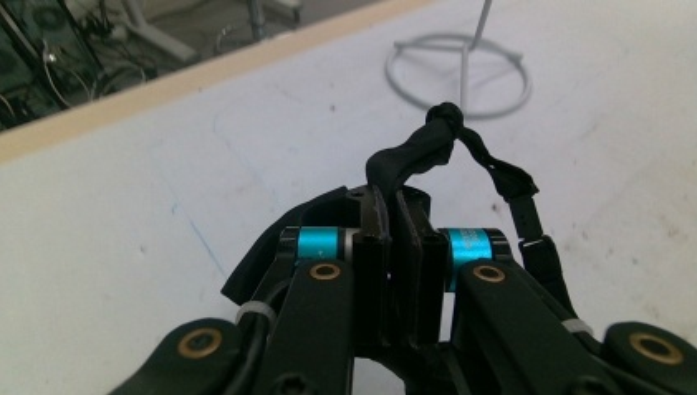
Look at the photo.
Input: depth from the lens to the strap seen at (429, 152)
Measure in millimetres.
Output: It's 121 mm away.
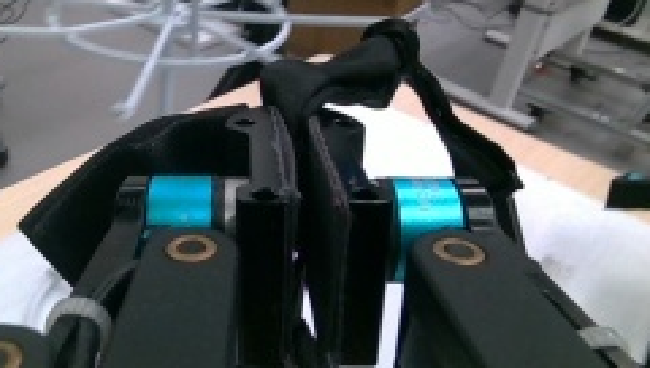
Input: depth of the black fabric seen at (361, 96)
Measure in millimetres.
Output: It's 136 mm away.
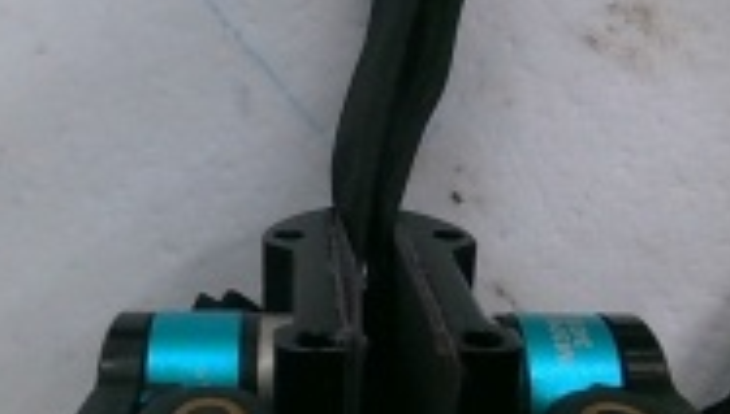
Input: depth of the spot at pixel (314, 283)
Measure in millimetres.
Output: It's 84 mm away.
